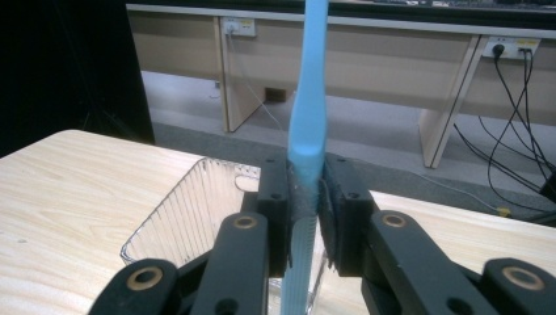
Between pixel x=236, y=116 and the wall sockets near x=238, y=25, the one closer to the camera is the wall sockets near x=238, y=25.
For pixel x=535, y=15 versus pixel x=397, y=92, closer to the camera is pixel x=535, y=15.
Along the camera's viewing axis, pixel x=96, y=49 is 1.25 m out.
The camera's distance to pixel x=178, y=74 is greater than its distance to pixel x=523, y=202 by 0.37 m.
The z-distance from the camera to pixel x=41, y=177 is 0.39 m.
